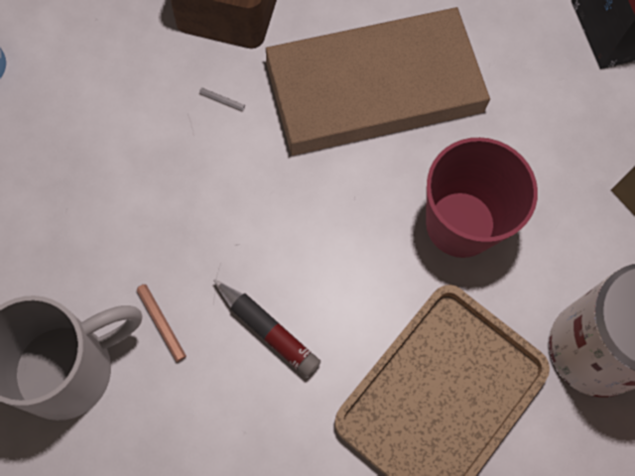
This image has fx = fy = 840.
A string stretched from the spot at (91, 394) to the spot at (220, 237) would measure 15.3 centimetres.
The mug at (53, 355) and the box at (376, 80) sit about 32.7 centimetres from each other.
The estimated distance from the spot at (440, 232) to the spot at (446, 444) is 15.4 centimetres.
